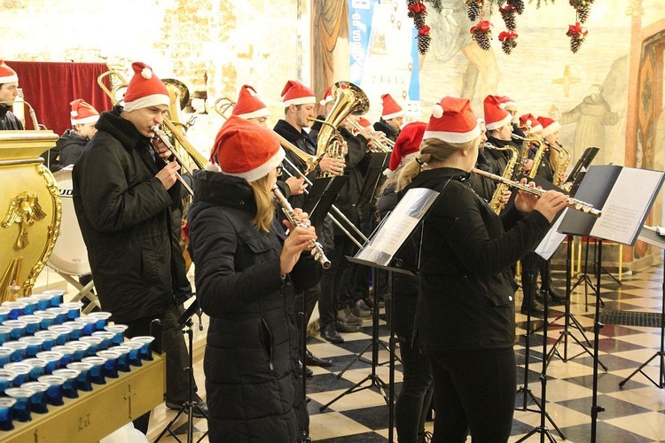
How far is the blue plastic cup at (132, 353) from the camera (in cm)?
266.8
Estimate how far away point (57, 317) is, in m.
2.72
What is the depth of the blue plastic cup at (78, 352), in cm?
250.8
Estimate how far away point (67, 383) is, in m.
2.35
